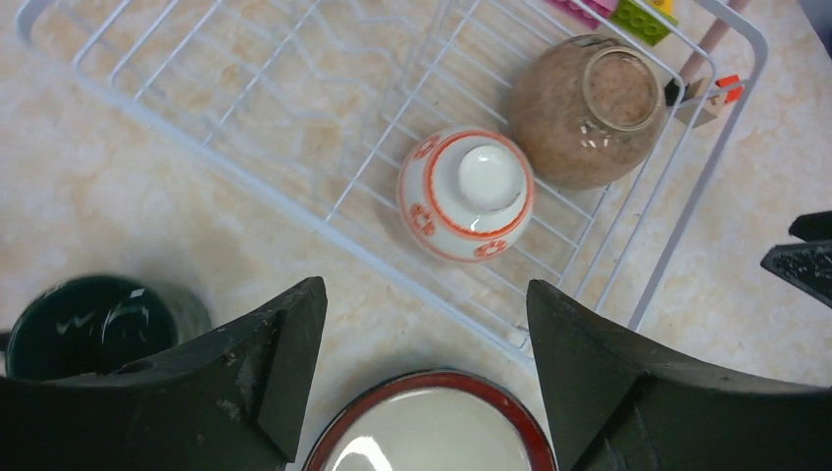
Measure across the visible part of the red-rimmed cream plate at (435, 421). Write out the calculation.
True size ≈ 15.6 cm
Edge pixels: (334, 420), (534, 420)
Size in the image = 534 − 334 = 200 px
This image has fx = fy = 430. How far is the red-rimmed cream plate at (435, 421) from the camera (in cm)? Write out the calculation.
Distance from the camera = focal length × true size ÷ size in the image = 430 × 15.6 ÷ 200 = 33.5 cm
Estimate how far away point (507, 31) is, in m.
0.408
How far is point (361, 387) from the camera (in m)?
0.347
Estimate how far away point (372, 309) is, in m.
0.356
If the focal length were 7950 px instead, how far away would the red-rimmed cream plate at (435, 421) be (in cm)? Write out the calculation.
Distance from the camera = focal length × true size ÷ size in the image = 7950 × 15.6 ÷ 200 = 620.1 cm
